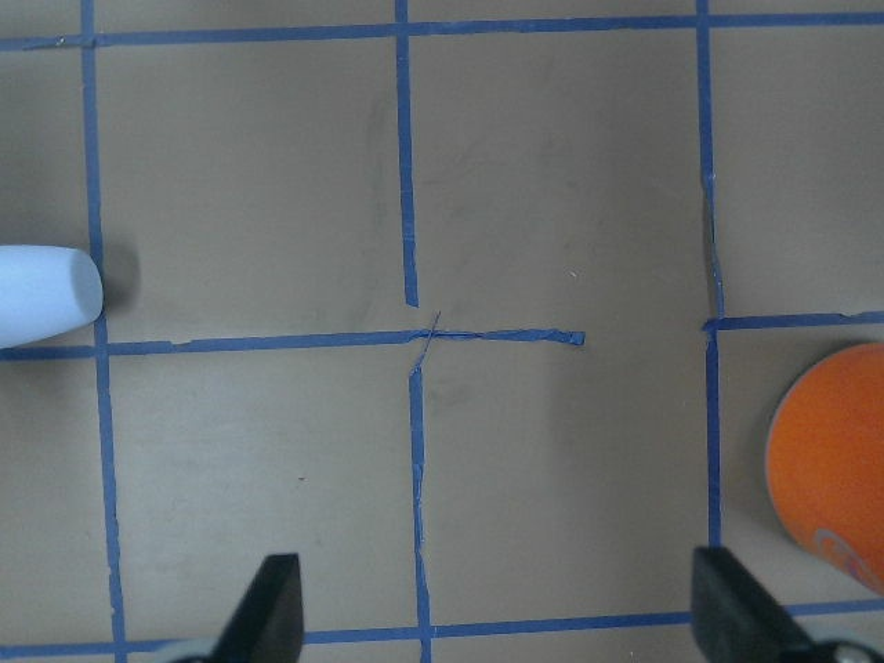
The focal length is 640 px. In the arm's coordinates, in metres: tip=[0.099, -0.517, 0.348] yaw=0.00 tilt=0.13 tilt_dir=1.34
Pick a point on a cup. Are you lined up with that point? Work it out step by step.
Cup: at (44, 296)
Where the gripper would land: (451, 416)
Gap right in the image ≈ -0.280 m
Gap up in the image ≈ 0.095 m
Image right, in the arm's axes = (cos(yaw), sin(yaw)) = (cos(0.00), sin(0.00)) = (1.000, 0.000)
Image up, in the arm's axes = (-sin(yaw), cos(yaw)) = (0.000, 1.000)
Move = gap right * image right + gap up * image up = -0.280 * (1.000, 0.000) + 0.095 * (0.000, 1.000) = (-0.280, 0.095) m
Target = tip + move = (0.099, -0.517) + (-0.280, 0.095) = (-0.181, -0.422) m
Length of the move = sqrt((-0.280)^2 + 0.095^2) = 0.296 m
Lined up (within 0.02 m)? 0.296 >= 0.02, so no
